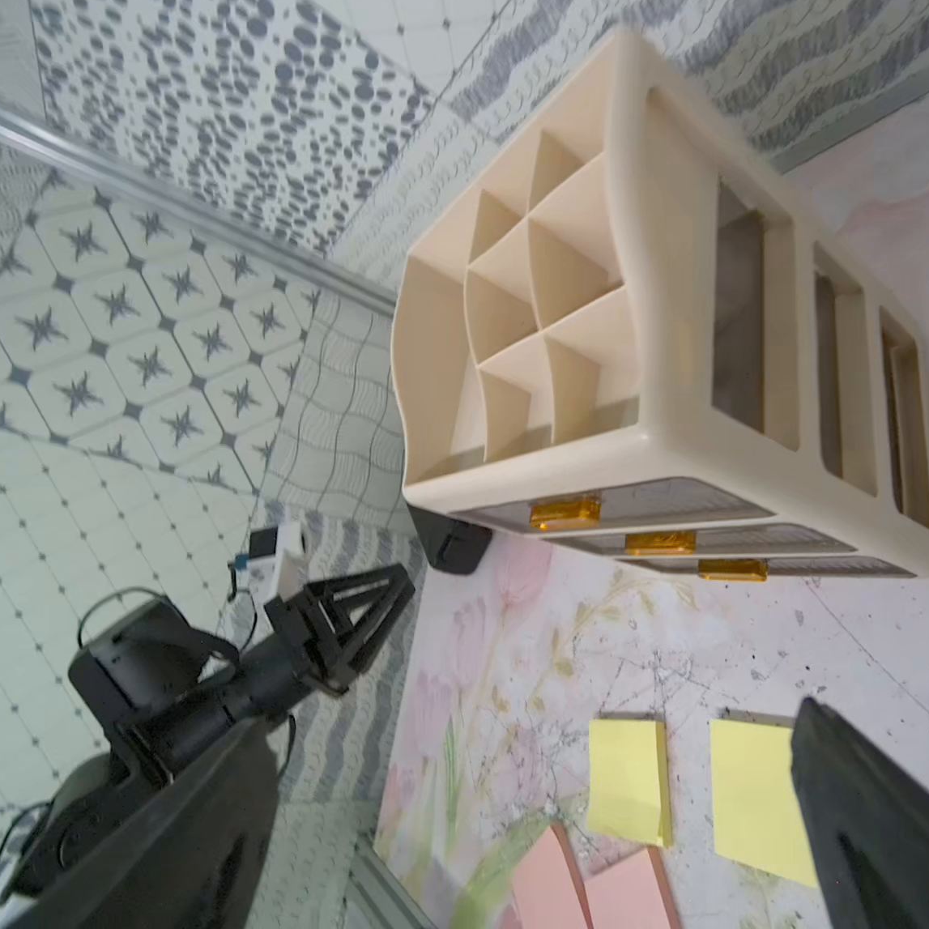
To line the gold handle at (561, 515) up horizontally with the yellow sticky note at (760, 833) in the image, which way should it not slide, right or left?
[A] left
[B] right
A
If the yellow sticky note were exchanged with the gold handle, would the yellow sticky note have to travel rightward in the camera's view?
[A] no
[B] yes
A
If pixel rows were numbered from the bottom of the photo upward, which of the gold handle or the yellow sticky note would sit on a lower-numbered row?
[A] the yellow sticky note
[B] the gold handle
A
